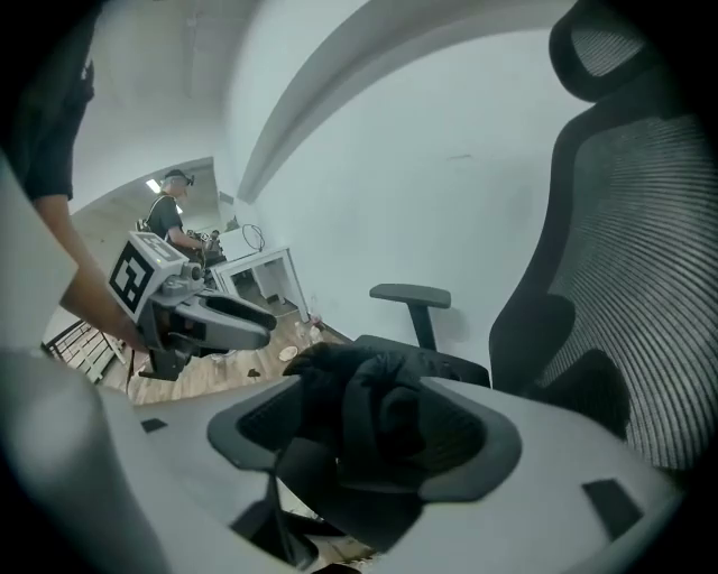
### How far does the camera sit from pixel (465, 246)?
413 mm or so.

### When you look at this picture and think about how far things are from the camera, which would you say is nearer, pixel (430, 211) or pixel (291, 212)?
Pixel (430, 211) is in front.

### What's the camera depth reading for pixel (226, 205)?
Depth: 2047 mm.

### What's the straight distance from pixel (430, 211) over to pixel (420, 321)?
It's about 324 mm.

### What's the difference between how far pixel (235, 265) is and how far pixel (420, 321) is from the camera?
605 mm more distance.

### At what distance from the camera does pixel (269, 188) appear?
Maybe 1178 mm.

